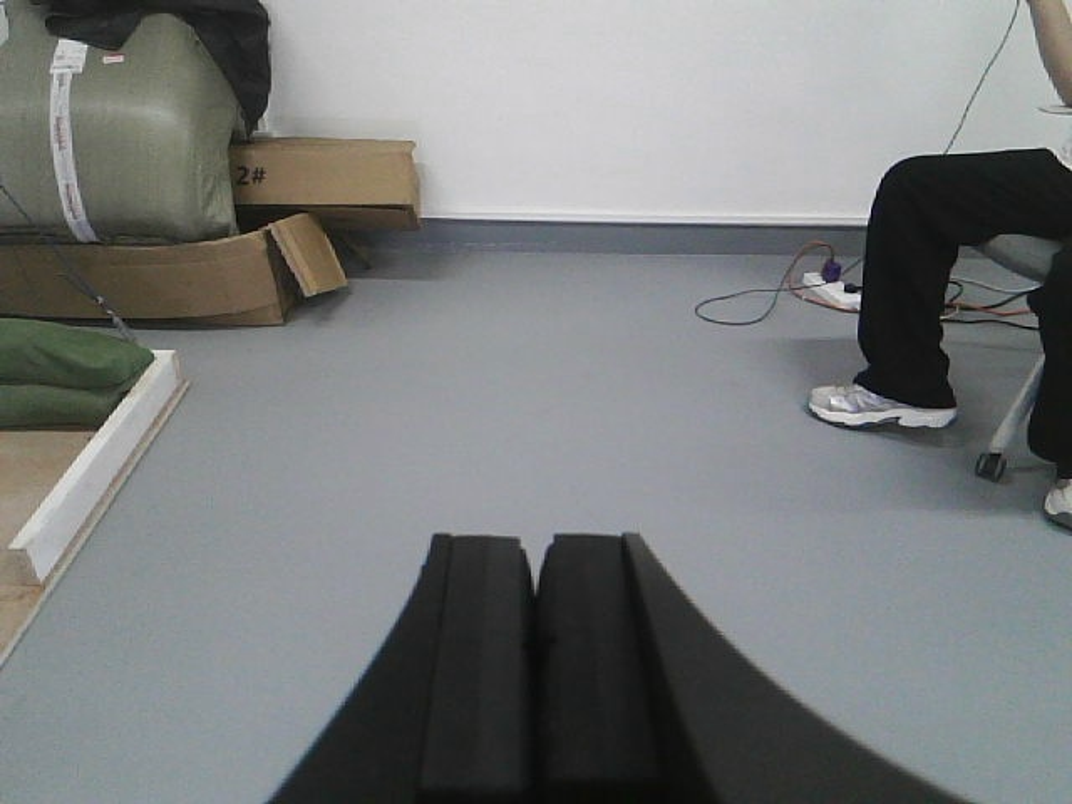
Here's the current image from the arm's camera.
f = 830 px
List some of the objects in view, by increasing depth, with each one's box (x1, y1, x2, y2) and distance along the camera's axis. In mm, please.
- white wooden frame: [0, 352, 188, 665]; 1375 mm
- white sneaker: [1044, 479, 1072, 529]; 1575 mm
- gray office chair: [975, 234, 1065, 482]; 1592 mm
- green folded cushion: [0, 318, 152, 389]; 1685 mm
- large green bag: [0, 318, 154, 427]; 1695 mm
- green folded cushion: [0, 385, 126, 429]; 1713 mm
- white sneaker: [809, 384, 956, 427]; 1844 mm
- large green bag: [0, 0, 245, 245]; 1995 mm
- cardboard box: [0, 214, 347, 325]; 2145 mm
- cardboard box: [229, 137, 420, 229]; 2309 mm
- white power strip: [801, 271, 861, 310]; 2443 mm

